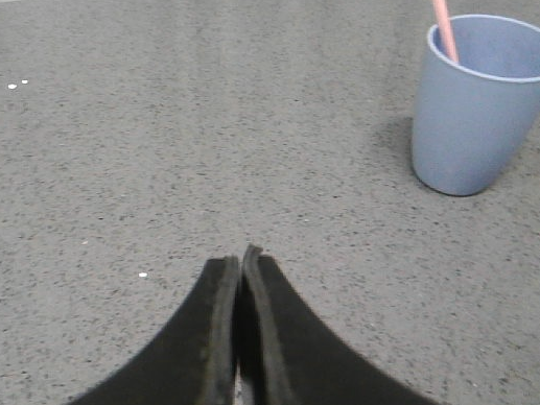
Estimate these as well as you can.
I'm about to grab the matte light blue-grey tumbler cup at (478, 105). How wide is it? No need to be exact. Don't use digits.
Answer:
Seven centimetres.
Measure the thin pale pink chopstick at (439, 6) to the matte light blue-grey tumbler cup at (478, 105), straight line. No need to be exact. Don't use digits.
Answer:
Seven centimetres.
